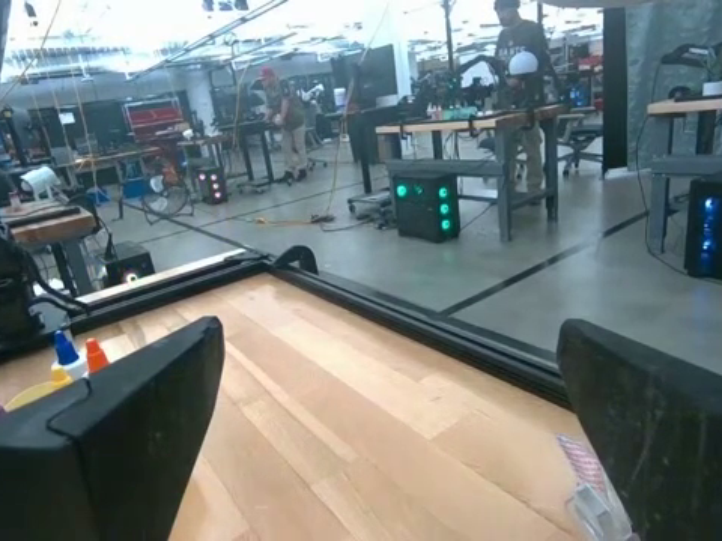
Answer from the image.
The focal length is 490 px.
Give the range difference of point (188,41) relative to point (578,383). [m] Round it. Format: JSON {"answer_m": 4.3}
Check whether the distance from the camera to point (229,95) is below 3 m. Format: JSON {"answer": false}
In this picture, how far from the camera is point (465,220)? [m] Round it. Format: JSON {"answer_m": 3.8}
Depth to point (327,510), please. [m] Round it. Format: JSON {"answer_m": 0.3}
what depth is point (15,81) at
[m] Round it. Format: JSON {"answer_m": 3.6}
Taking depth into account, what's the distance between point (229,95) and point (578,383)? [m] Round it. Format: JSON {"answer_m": 5.0}
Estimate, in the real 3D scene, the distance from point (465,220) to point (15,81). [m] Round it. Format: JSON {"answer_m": 3.6}
